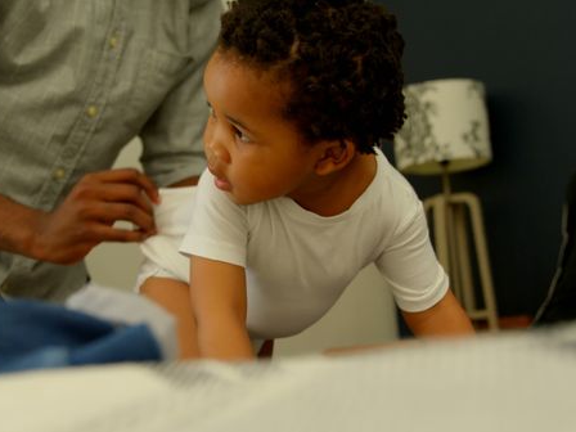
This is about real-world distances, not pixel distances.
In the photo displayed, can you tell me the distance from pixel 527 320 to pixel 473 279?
352 mm

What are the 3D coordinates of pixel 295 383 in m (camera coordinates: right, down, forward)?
(0.00, 0.06, 0.30)

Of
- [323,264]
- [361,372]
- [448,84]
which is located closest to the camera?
[361,372]

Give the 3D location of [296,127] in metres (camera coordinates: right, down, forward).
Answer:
(0.01, -0.10, 1.03)

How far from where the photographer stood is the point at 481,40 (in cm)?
318

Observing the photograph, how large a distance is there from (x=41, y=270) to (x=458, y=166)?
1.83 metres

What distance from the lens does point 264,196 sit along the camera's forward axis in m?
1.06

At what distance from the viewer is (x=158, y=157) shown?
1.70 metres

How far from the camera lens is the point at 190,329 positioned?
1.09 metres

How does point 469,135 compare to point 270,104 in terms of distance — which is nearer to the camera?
point 270,104

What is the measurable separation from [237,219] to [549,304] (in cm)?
97

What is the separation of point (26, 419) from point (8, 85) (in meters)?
1.33

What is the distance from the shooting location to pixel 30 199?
5.11ft

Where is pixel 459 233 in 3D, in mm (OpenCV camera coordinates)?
(583, 59, 3071)

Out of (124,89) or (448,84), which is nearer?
(124,89)

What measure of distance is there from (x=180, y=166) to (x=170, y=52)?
0.21 m

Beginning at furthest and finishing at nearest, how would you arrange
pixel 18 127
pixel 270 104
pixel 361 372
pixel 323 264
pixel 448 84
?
pixel 448 84, pixel 18 127, pixel 323 264, pixel 270 104, pixel 361 372

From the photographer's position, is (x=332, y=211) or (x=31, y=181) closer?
(x=332, y=211)

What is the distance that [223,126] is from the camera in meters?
1.02

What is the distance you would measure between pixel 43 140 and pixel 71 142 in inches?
1.9

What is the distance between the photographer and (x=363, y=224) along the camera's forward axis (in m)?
1.17

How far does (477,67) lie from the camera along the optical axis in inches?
126

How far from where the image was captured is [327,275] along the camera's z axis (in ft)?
3.95
